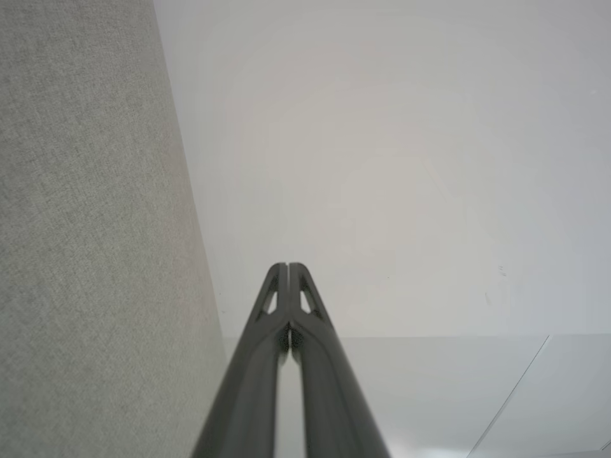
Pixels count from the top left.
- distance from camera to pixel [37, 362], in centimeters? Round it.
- I'd estimate 15 cm.
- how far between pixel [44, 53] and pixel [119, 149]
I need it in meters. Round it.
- Looks like 0.08 m.
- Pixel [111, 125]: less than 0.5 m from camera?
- Yes.
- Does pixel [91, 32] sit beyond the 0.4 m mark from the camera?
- No.
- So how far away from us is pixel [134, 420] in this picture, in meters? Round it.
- 0.25 m or so.
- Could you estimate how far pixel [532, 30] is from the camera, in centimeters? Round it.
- Depth: 40 cm.
